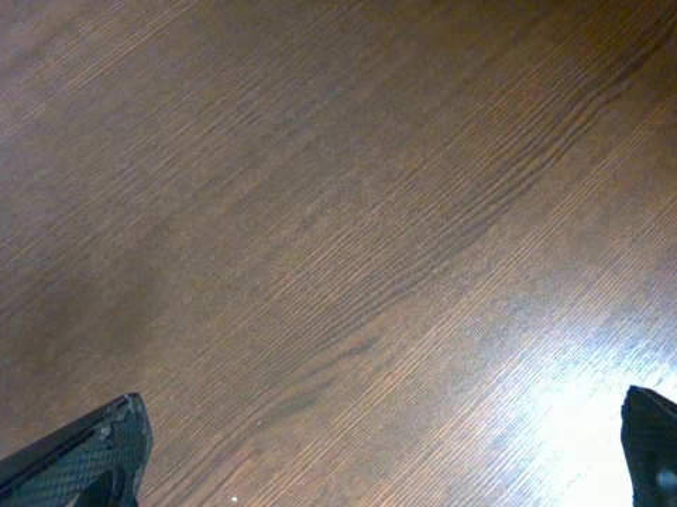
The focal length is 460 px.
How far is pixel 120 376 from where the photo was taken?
297mm

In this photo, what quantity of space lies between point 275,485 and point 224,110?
25.5cm

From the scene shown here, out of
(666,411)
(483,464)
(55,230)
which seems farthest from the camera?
(55,230)

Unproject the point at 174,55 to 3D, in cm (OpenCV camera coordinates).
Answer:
(-12.1, -14.7, 34.6)

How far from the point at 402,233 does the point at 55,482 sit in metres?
0.263

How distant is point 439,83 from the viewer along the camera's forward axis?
340mm

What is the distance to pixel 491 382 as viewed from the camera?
0.293 metres

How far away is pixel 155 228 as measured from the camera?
12.50 inches

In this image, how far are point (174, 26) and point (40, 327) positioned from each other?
23.4 cm

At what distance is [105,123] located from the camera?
33.5 cm

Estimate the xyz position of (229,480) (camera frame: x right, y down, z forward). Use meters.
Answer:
(-0.066, 0.139, 0.283)

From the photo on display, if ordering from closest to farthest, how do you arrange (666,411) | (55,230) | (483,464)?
(666,411)
(483,464)
(55,230)

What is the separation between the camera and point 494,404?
290 millimetres

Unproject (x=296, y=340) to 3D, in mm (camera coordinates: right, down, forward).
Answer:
(-26, 56, 300)

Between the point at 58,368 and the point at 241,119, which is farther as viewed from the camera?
the point at 241,119

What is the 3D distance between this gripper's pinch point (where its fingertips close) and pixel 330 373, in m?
0.206

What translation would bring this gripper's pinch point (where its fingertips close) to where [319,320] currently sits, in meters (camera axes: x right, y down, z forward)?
(-0.018, 0.009, 0.208)

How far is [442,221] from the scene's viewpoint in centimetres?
31.6

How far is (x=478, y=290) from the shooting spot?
1.004 feet

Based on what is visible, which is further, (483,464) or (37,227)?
(37,227)

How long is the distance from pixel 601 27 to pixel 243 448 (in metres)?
0.410

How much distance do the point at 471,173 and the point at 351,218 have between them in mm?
93

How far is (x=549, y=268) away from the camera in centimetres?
30.9

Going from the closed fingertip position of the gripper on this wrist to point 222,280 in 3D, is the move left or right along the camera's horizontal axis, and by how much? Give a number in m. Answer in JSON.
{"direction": "left", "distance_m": 0.083}

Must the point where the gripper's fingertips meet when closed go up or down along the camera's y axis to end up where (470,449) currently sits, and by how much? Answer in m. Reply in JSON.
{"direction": "down", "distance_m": 0.090}

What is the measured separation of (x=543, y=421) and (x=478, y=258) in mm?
114

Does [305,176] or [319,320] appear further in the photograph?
[305,176]
